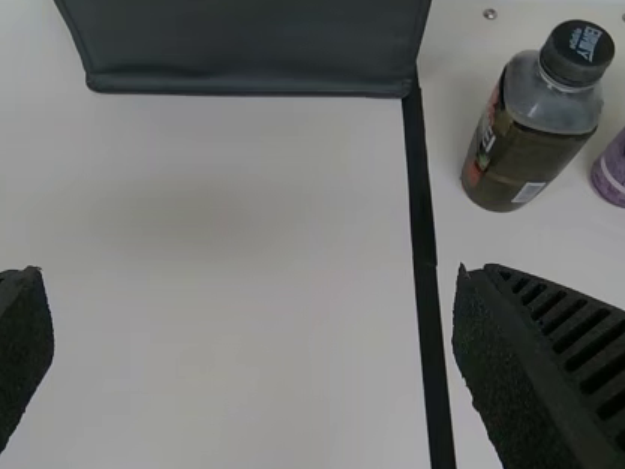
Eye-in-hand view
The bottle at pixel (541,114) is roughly 7 centimetres across.
